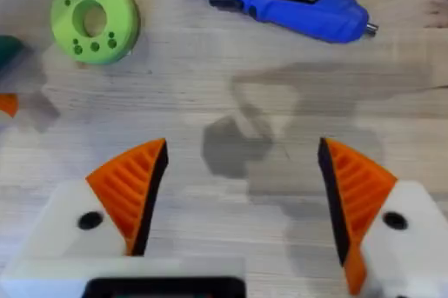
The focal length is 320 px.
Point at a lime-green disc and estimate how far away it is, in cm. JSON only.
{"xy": [100, 49], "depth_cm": 33.1}
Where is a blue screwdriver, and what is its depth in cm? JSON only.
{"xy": [315, 9], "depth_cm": 28.9}
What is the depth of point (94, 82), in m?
0.356
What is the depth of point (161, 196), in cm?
36.4
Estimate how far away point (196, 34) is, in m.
0.341
